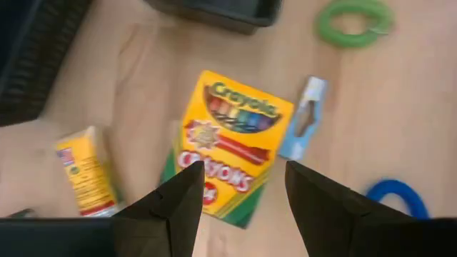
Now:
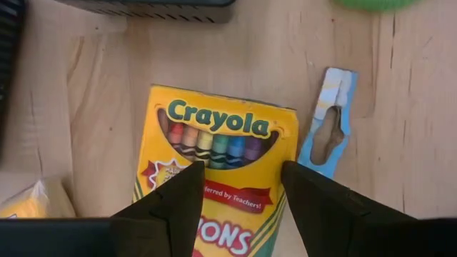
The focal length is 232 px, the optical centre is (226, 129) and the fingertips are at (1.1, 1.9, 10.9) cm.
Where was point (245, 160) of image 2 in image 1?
[256, 129]
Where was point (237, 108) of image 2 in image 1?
[257, 95]
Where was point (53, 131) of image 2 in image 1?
[101, 91]
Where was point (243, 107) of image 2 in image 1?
[261, 95]
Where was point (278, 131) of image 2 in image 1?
[281, 114]
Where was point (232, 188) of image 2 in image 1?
[245, 146]
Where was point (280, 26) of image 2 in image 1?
[283, 44]
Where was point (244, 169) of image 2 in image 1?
[255, 135]
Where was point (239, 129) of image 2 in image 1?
[256, 109]
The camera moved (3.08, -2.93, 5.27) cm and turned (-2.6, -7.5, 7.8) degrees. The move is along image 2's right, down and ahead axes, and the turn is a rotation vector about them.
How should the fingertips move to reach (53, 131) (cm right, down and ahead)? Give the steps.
In image 1: (101, 91)
Lens distortion: small
Without the rotation = (101, 91) rotated by (2.6, 7.5, -7.8) degrees = (133, 97)
Disparity in x = 133 - 53 = 80 px
Pixels from centre = 133 - 226 = -93 px
Depth = (focal length × move right - pixels from centre × move ahead) / disparity = (232 × 3.08 - (-93) × 5.27) / 80 = (714.56 - (-490.11)) / 80 = 1204.67 / 80 = 15.1 cm
Right of the camera = (x - centre x) × depth / focal length = (53 - 226) × 15.1 / 232 = -11.3 cm
Down from the camera = (y - centre y) × depth / focal length = (131 - 129) × 15.1 / 232 = 0.1 cm
Offset = (right, down, depth) - fingertips = (-11.3, 0.1, 15.1) - (1.1, 1.9, 10.9) = (-12.4, -1.8, 4.2) cm
If I closed now, would that point be between the fingertips? no
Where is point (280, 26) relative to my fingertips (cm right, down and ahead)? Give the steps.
In image 1: (283, 44)
Lens distortion: small
Without the rotation = (283, 44) rotated by (2.6, 7.5, -7.8) degrees = (304, 19)
Disparity in x = 304 - 280 = 24 px
Pixels from centre = 304 - 226 = 78 px
Depth = (focal length × move right - pixels from centre × move ahead) / disparity = (232 × 3.08 - 78 × 5.27) / 24 = (714.56 - 411.06) / 24 = 303.5 / 24 = 12.6 cm
Right of the camera = (x - centre x) × depth / focal length = (280 - 226) × 12.6 / 232 = 2.9 cm
Down from the camera = (y - centre y) × depth / focal length = (26 - 129) × 12.6 / 232 = -5.6 cm
Offset = (right, down, depth) - fingertips = (2.9, -5.6, 12.6) - (1.1, 1.9, 10.9) = (1.8, -7.5, 1.7) cm
If I closed now, would that point be between the fingertips? no
